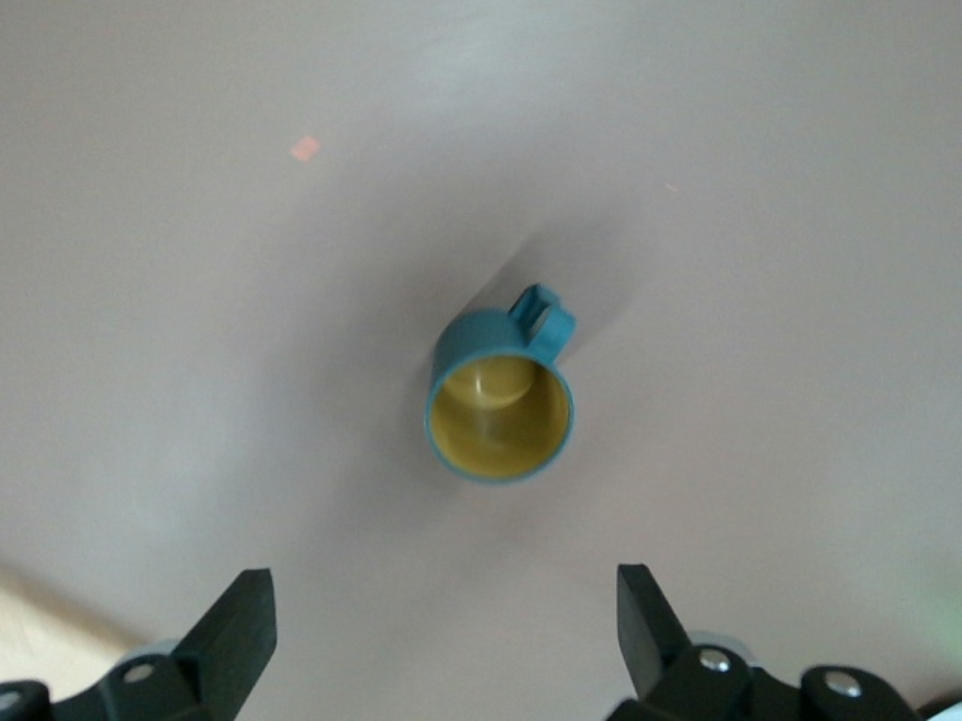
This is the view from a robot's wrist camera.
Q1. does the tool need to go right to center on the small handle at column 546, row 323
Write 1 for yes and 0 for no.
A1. 1

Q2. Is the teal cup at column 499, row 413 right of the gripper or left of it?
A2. right

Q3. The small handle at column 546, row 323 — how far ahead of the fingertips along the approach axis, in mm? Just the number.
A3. 174

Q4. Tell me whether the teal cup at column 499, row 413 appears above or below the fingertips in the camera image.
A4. above

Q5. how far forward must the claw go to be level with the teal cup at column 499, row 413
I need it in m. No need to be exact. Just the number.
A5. 0.25

